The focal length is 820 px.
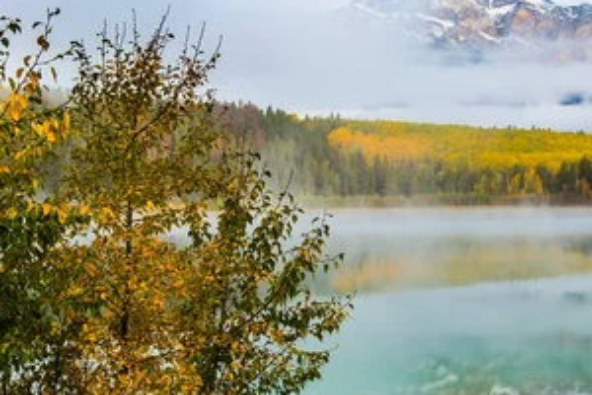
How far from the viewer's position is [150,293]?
33.3 feet

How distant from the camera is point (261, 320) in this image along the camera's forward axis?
11.3 metres

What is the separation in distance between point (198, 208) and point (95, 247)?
5.57 feet

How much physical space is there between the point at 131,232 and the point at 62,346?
1.58 m

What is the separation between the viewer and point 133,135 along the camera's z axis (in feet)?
36.7

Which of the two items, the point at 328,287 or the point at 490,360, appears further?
the point at 328,287

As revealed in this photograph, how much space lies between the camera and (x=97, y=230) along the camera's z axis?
1044 cm

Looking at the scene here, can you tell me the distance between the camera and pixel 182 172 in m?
11.5

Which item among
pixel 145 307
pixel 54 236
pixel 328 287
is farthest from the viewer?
pixel 328 287

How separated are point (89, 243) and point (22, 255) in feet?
10.5

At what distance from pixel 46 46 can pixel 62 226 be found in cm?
174

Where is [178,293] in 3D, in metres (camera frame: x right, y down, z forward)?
(-1.51, 1.24, 10.79)

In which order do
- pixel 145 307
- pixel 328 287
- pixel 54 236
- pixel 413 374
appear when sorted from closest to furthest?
pixel 54 236 → pixel 145 307 → pixel 413 374 → pixel 328 287

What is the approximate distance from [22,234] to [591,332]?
50.8 metres

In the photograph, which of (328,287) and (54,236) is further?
(328,287)

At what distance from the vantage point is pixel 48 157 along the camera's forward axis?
882 centimetres

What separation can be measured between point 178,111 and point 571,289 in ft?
234

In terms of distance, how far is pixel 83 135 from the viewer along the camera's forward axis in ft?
37.0

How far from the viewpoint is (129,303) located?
403 inches

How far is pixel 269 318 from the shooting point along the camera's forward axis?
11.5m

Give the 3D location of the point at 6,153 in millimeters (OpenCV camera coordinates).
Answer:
(-2733, -424, 7985)

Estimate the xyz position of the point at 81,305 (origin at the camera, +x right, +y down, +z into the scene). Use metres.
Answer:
(-2.50, 1.26, 9.87)

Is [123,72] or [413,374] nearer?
[123,72]
